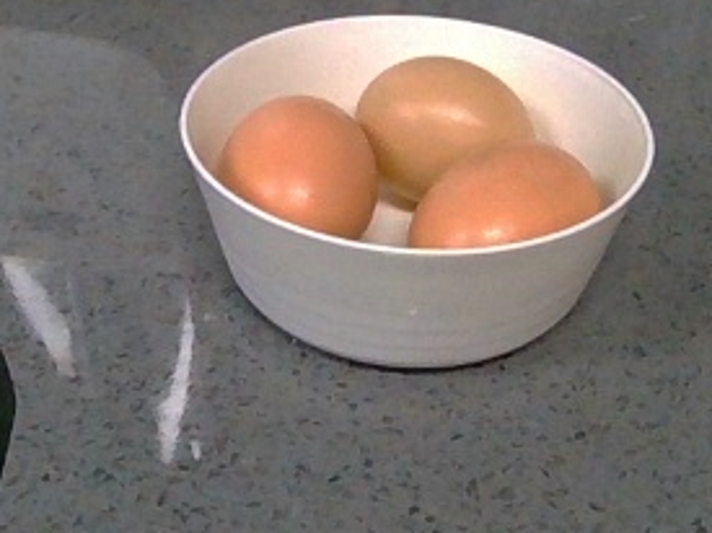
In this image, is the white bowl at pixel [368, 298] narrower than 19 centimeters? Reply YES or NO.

YES

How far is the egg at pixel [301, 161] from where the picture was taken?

The depth is 25.8 centimeters.

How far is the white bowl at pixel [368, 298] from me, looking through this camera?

It's roughly 22.7 centimeters from the lens.

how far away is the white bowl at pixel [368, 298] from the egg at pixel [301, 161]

My estimate is 4.6 centimeters.

